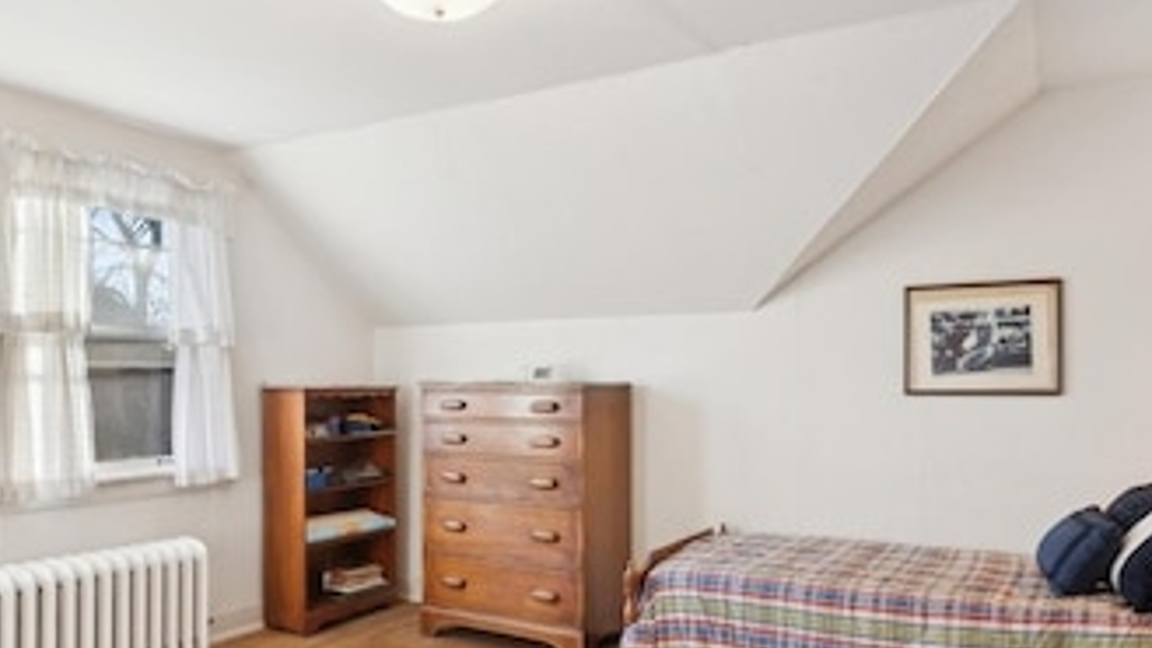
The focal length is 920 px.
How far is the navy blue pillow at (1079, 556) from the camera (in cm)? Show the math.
Opposite edges: (1085, 506), (1085, 596)
Actual span ≈ 27.8 cm
Span in the image = 596 - 506 = 90 px
Distance = focal length · actual span / span in the image = 920 · 27.8 / 90 = 284.2 cm
